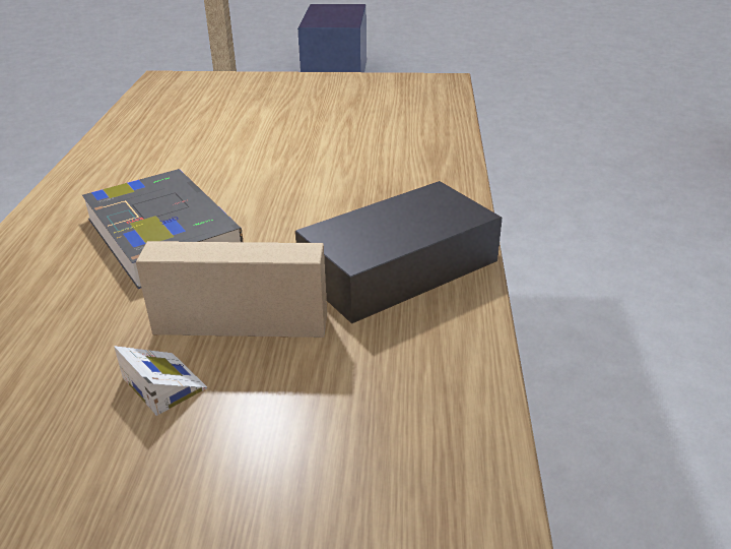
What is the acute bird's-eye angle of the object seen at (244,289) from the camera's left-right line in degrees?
2
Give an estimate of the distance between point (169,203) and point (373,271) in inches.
11.2
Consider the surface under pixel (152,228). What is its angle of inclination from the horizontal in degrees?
0
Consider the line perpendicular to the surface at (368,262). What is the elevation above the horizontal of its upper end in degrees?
89
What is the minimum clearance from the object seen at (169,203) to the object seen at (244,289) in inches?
2.1
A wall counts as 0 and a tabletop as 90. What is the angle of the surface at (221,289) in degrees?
0
